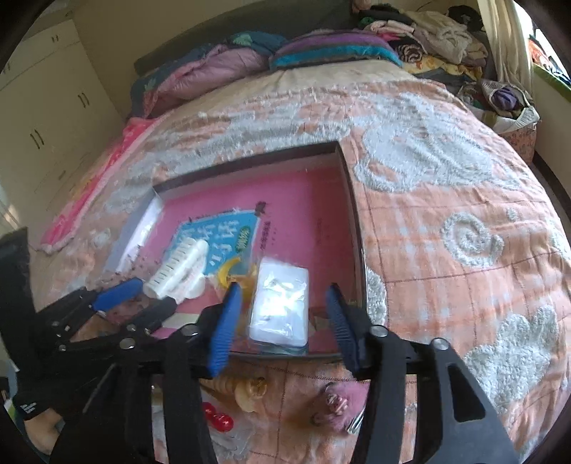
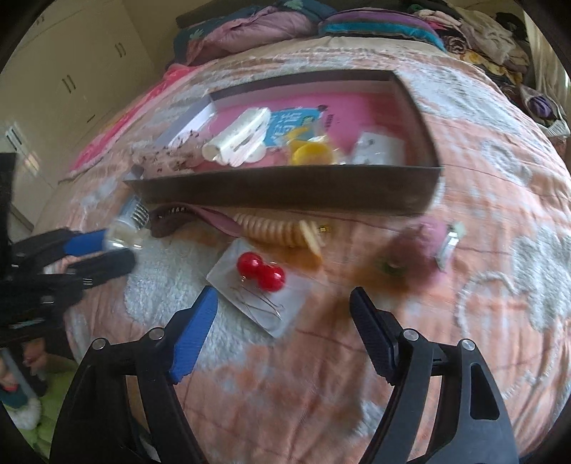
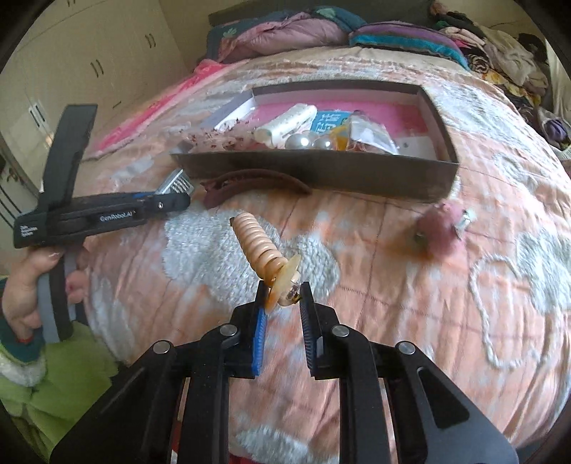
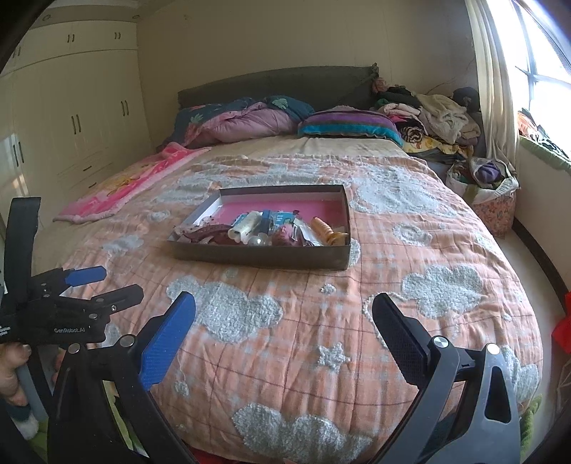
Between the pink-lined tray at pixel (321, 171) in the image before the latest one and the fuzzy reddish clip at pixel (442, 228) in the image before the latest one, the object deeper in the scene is the pink-lined tray.
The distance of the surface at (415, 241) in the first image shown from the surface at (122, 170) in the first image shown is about 809 mm.
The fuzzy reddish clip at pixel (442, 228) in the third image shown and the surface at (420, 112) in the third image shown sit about 233 mm from each other.
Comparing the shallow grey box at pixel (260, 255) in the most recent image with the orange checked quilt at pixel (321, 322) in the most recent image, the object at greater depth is the shallow grey box.
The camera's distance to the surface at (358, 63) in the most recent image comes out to 1621 mm.
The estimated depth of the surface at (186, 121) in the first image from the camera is 596 mm.
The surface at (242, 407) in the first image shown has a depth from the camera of 116 mm.
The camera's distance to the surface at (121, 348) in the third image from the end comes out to 61 mm.
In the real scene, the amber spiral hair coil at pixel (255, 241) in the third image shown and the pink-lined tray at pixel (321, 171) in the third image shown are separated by 90 mm, point to point.
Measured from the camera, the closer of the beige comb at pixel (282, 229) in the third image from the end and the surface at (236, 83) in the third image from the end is the beige comb at pixel (282, 229) in the third image from the end.
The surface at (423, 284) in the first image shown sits 148 mm from the camera.
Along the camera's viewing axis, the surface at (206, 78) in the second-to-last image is 781 mm out.
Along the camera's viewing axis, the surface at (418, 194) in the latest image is 479 mm out.
